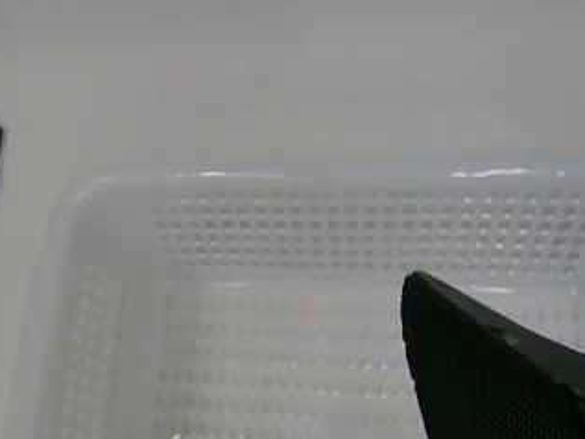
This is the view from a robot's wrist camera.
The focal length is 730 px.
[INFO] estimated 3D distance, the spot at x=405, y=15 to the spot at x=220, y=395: 31.5 centimetres
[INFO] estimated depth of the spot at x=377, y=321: 47.0 centimetres
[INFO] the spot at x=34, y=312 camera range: 38.3 centimetres
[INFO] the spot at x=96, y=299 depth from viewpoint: 41.8 centimetres
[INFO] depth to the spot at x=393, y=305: 47.3 centimetres
